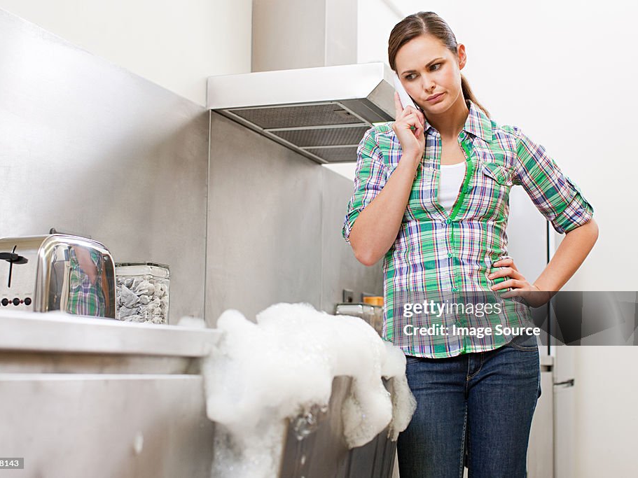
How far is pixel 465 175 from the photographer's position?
1208 millimetres

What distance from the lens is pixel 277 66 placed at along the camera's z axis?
2413mm

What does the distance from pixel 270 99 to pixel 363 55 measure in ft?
3.79

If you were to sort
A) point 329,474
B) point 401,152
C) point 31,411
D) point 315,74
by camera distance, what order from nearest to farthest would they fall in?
point 31,411 < point 329,474 < point 401,152 < point 315,74

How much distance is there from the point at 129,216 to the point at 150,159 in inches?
6.8

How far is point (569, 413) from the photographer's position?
325 centimetres

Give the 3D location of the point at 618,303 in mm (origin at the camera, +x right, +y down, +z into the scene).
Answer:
(1334, 287, 3417)

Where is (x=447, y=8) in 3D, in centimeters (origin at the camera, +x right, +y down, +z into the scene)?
(65, -116, 387)

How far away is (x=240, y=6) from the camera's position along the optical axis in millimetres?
2402

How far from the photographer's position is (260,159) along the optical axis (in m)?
2.45

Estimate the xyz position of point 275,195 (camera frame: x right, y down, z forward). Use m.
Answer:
(-0.14, -0.14, 2.54)

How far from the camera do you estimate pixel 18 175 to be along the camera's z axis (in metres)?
1.47

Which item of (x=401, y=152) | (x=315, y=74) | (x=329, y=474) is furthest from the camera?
(x=315, y=74)

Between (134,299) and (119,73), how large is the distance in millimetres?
553

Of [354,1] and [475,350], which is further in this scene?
[354,1]

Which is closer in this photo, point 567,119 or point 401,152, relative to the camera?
point 401,152

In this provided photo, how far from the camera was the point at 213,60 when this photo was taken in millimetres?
2234

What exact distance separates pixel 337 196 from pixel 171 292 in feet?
3.69

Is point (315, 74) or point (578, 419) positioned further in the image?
point (578, 419)

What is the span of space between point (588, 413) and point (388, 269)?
2475 millimetres

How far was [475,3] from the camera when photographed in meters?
3.81

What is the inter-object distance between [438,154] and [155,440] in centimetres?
73

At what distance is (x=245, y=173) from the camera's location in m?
2.37
